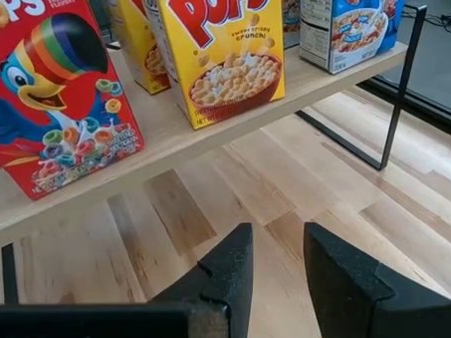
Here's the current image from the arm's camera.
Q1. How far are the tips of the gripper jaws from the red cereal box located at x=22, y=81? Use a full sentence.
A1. Distance from the claw tips to the red cereal box located at x=22, y=81 is estimated at 142 mm.

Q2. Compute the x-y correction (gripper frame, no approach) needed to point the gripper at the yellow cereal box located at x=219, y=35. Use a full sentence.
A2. To center the yellow cereal box located at x=219, y=35 on the tool axis, the gripper moves 29 mm left and 68 mm up.

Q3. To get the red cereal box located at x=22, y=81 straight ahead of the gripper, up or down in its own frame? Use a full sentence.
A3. To aim directly at the red cereal box located at x=22, y=81, the end effector must shift, in its own frame, up.

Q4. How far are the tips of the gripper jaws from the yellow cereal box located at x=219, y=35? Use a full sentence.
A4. Distance from the claw tips to the yellow cereal box located at x=219, y=35 is estimated at 133 mm.

